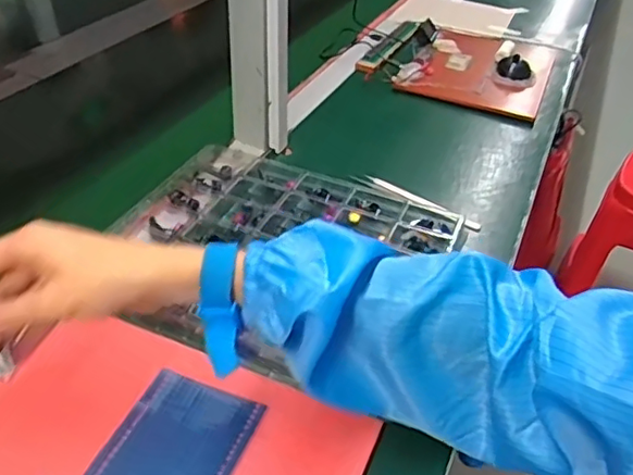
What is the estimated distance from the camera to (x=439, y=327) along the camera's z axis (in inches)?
15.17

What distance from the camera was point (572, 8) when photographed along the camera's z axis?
1100 mm

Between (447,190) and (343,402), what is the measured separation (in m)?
0.344

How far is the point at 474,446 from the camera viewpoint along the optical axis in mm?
421

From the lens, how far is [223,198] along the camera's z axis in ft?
2.059

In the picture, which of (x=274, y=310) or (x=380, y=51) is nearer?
(x=274, y=310)

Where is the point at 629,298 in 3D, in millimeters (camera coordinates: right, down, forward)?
(170, 33, 332)

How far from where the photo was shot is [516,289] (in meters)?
0.390

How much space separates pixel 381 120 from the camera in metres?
0.790

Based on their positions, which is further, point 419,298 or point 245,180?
point 245,180

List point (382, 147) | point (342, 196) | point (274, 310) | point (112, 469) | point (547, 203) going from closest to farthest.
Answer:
point (274, 310) < point (112, 469) < point (342, 196) < point (382, 147) < point (547, 203)

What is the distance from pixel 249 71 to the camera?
0.676 metres

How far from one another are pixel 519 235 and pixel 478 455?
0.274m

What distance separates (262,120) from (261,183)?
0.308 feet

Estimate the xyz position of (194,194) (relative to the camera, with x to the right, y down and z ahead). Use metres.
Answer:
(-0.124, -0.045, 0.649)

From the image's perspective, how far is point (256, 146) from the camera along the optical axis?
73.1 centimetres

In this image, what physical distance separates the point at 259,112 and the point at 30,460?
16.15 inches

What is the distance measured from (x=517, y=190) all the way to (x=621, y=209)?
75.7 centimetres

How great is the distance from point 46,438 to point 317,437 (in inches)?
7.41

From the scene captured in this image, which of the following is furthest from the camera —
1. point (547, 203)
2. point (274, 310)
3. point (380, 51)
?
point (547, 203)

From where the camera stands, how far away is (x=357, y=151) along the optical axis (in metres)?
0.719

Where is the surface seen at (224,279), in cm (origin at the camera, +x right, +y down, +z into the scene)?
(-5.5, 2.5, 38.8)

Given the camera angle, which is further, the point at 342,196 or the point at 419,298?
the point at 342,196
